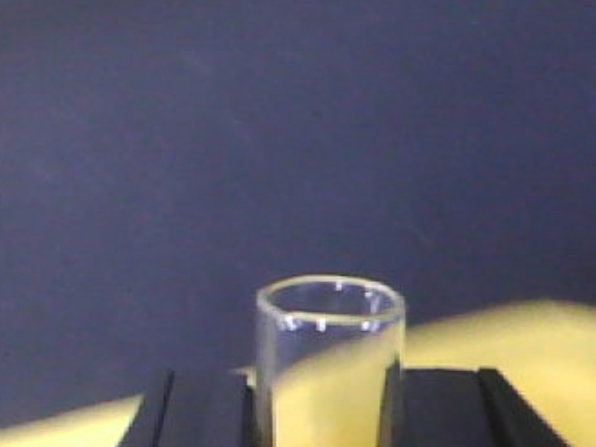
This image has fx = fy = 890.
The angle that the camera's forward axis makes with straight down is 41°.
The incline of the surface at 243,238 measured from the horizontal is 0°.
